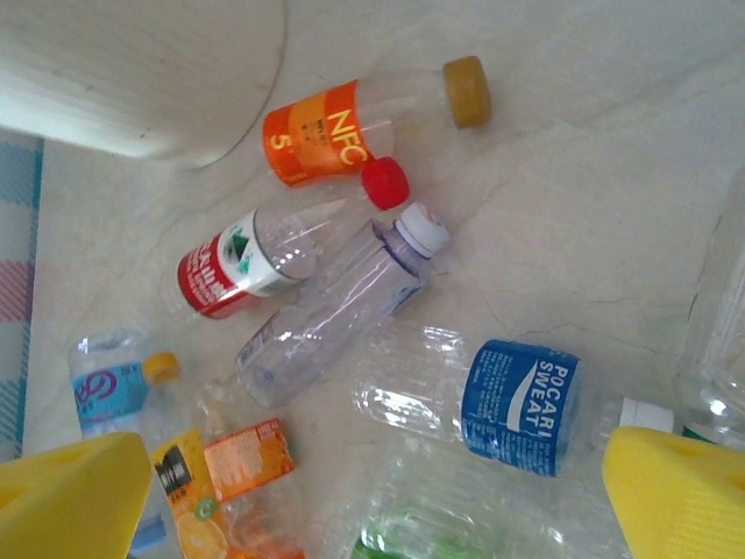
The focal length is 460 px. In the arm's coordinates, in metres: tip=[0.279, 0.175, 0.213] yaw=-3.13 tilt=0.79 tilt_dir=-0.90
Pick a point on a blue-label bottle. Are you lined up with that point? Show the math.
Blue-label bottle: pixel (512, 402)
Where the gripper would land, going straight down: (532, 391)
Gap right in the picture ≈ -0.008 m
Gap up in the picture ≈ -0.005 m
Picture right, in the arm's axes = (cos(yaw), sin(yaw)) = (cos(-3.13), sin(-3.13)) = (-1.000, -0.012)
Picture up, in the arm's axes = (-sin(yaw), cos(yaw)) = (0.012, -1.000)
Move = gap right × picture right + gap up × picture up = -0.008 × (-1.000, -0.012) + (-0.005) × (0.012, -1.000) = (0.008, 0.005) m
Goal = tip + move = (0.279, 0.175) + (0.008, 0.005) = (0.287, 0.180) m
Distance to move = √(0.008² + 0.005²) = 0.009 m
Lined up (within 0.02 m)? 0.009 < 0.02, so yes
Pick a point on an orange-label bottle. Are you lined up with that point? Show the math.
Orange-label bottle: pixel (312, 131)
Where the gripper would land, going straight down: (532, 391)
Gap right in the picture ≈ -0.128 m
Gap up in the picture ≈ 0.160 m
Picture right, in the arm's axes = (cos(yaw), sin(yaw)) = (cos(-3.13), sin(-3.13)) = (-1.000, -0.012)
Picture up, in the arm's axes = (-sin(yaw), cos(yaw)) = (0.012, -1.000)
Move = gap right × picture right + gap up × picture up = -0.128 × (-1.000, -0.012) + 0.160 × (0.012, -1.000) = (0.130, -0.158) m
Goal = tip + move = (0.279, 0.175) + (0.130, -0.158) = (0.409, 0.017) m
Distance to move = √(0.130² + (-0.158)²) = 0.205 m
Lined up (within 0.02 m)? 0.205 ≥ 0.02, so no
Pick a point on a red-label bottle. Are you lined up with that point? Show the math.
Red-label bottle: pixel (221, 270)
Where the gripper would land, going straight down: (532, 391)
Gap right in the picture ≈ -0.213 m
Gap up in the picture ≈ 0.076 m
Picture right, in the arm's axes = (cos(yaw), sin(yaw)) = (cos(-3.13), sin(-3.13)) = (-1.000, -0.012)
Picture up, in the arm's axes = (-sin(yaw), cos(yaw)) = (0.012, -1.000)
Move = gap right × picture right + gap up × picture up = -0.213 × (-1.000, -0.012) + 0.076 × (0.012, -1.000) = (0.214, -0.073) m
Goal = tip + move = (0.279, 0.175) + (0.214, -0.073) = (0.493, 0.102) m
Distance to move = √(0.214² + (-0.073)²) = 0.226 m
Lined up (within 0.02 m)? 0.226 ≥ 0.02, so no
